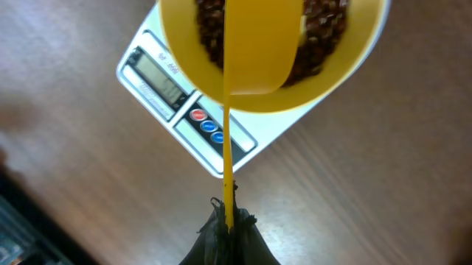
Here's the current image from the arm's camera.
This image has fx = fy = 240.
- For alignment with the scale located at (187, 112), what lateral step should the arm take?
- Left by 4.4 centimeters.
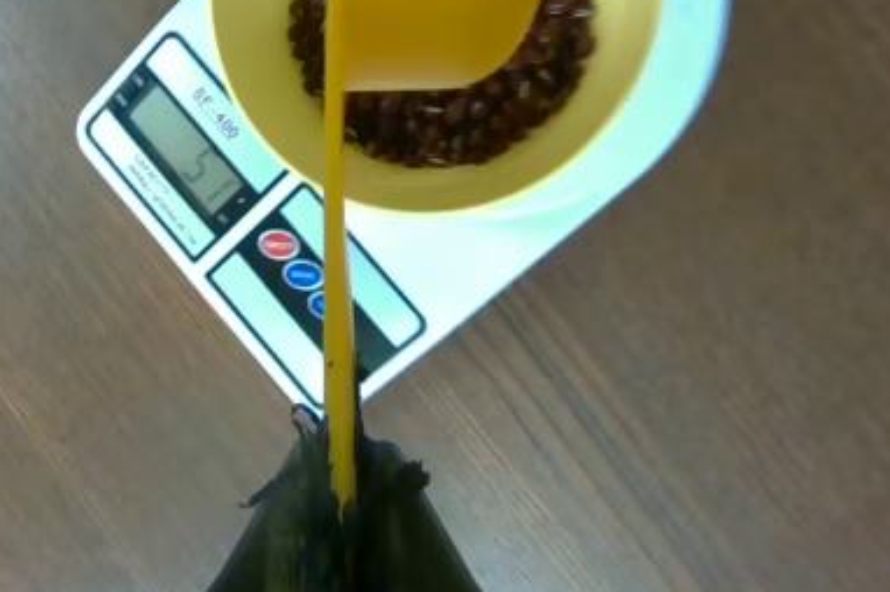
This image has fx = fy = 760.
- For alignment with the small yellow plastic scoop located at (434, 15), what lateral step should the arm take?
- Right by 1.0 centimeters.
